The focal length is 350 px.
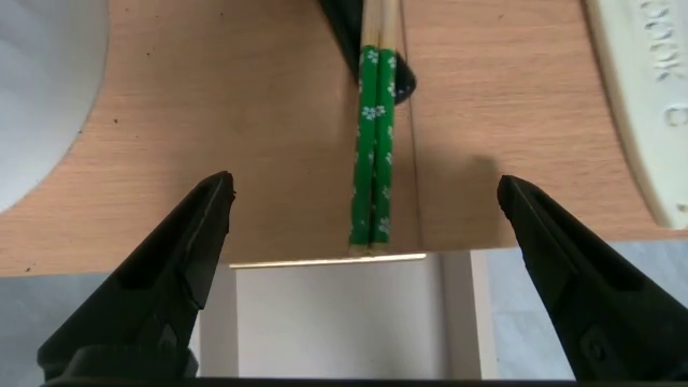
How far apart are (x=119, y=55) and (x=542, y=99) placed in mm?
201

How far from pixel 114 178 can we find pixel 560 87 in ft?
0.692

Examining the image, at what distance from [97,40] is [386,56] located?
124mm

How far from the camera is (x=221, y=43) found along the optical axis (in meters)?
0.172

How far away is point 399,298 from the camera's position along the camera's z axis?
1.752 ft

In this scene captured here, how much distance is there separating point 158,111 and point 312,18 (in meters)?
0.086

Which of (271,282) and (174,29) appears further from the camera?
(271,282)

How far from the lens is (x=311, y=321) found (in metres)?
0.533

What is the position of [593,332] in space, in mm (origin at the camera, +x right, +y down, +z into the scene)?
(55, 31, 76)

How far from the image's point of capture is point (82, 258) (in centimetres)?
15.7

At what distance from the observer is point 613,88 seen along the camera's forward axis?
0.507ft

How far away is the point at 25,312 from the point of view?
36.43 inches

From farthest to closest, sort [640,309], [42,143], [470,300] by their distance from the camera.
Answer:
[470,300]
[42,143]
[640,309]

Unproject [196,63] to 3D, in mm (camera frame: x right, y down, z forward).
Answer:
(-71, -63, 171)

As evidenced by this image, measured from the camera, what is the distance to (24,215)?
158 mm

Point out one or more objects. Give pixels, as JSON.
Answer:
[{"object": "chopsticks", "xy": [374, 151]}]

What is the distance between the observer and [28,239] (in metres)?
0.158
